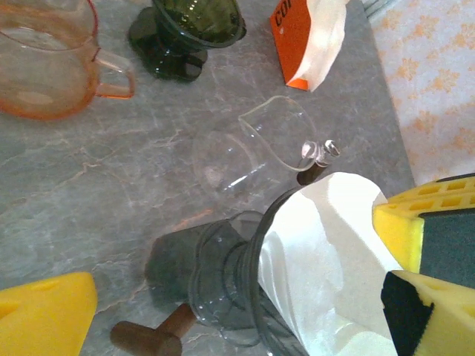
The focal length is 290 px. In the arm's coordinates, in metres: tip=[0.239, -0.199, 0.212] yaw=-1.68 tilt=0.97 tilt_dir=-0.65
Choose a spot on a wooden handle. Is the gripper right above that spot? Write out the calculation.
Wooden handle: pixel (149, 337)
Spot straight below the gripper: (99, 283)
Offset right in the image: about 0.019 m
Offset up in the image: about -0.034 m
Image right, in the arm's axes = (cos(yaw), sin(yaw)) = (cos(-1.68), sin(-1.68)) = (-0.109, -0.994)
Image up, in the arm's axes = (-sin(yaw), cos(yaw)) = (0.994, -0.109)
Move = offset right * image right + offset up * image up = 0.019 * (-0.109, -0.994) + (-0.034) * (0.994, -0.109) = (-0.036, -0.015) m
Target = tip + move = (0.239, -0.199) + (-0.036, -0.015) = (0.203, -0.214) m
Distance to move = sqrt((-0.036)^2 + (-0.015)^2) = 0.039 m
Lined up (within 0.02 m)? 0.039 >= 0.02, so no
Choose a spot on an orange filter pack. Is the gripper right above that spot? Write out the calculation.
Orange filter pack: pixel (297, 38)
Spot straight below the gripper: (99, 283)
Offset right in the image: about 0.215 m
Offset up in the image: about 0.339 m
Image right, in the arm's axes = (cos(yaw), sin(yaw)) = (cos(-1.68), sin(-1.68)) = (-0.109, -0.994)
Image up, in the arm's axes = (-sin(yaw), cos(yaw)) = (0.994, -0.109)
Move = offset right * image right + offset up * image up = 0.215 * (-0.109, -0.994) + 0.339 * (0.994, -0.109) = (0.314, -0.251) m
Target = tip + move = (0.239, -0.199) + (0.314, -0.251) = (0.553, -0.450) m
Distance to move = sqrt(0.314^2 + (-0.251)^2) = 0.402 m
Lined up (within 0.02 m)? 0.402 >= 0.02, so no
